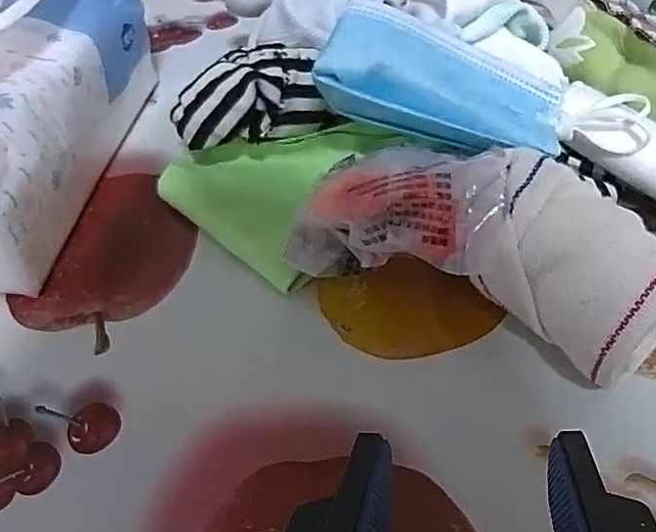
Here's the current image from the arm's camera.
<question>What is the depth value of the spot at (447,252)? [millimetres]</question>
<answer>162</answer>
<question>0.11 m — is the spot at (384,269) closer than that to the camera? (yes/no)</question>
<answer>No</answer>
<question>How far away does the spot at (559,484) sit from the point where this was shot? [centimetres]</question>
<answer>9.8</answer>
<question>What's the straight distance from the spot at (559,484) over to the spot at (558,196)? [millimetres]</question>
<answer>90</answer>
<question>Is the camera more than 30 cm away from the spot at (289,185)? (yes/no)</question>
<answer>No</answer>
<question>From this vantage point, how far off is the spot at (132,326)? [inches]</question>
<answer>7.8</answer>
